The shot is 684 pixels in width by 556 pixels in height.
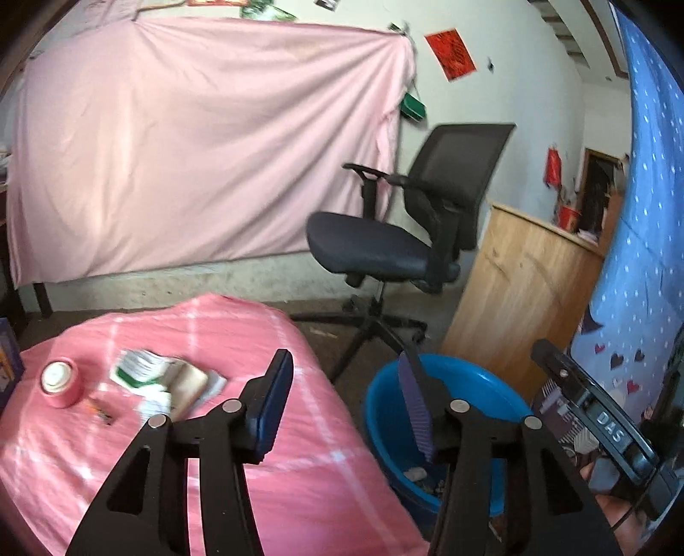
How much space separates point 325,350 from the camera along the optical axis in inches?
41.55

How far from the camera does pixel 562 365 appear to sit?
120mm

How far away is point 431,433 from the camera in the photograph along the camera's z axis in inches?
2.64

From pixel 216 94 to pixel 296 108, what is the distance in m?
0.343

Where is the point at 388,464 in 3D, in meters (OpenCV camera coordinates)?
(0.043, 0.168, 0.209)

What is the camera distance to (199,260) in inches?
39.50

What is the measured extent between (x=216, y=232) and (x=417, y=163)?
0.871 m

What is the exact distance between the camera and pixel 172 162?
775 mm

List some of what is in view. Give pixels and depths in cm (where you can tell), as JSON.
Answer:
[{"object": "round blue plastic bin", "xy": [384, 409], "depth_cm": 31.7}, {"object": "crumpled white-and-green paper wrapper", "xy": [142, 368], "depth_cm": 19.7}, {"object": "light wooden cabinet", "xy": [526, 300], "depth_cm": 56.4}, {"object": "tan flat packet", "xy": [189, 382], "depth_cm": 20.0}, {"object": "pink checked-cloth desk", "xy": [299, 470], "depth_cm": 15.5}, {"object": "small orange-and-dark scrap", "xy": [98, 412]}]

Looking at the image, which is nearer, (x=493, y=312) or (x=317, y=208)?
(x=493, y=312)

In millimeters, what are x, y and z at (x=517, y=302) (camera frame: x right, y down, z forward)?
(462, 36, 587)

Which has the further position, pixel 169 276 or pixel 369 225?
pixel 169 276

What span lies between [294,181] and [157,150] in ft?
1.972

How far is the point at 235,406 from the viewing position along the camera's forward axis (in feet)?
0.242

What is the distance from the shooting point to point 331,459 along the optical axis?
170 mm

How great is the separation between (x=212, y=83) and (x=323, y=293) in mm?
1165

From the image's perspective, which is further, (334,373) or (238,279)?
(238,279)

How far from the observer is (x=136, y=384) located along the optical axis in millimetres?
180
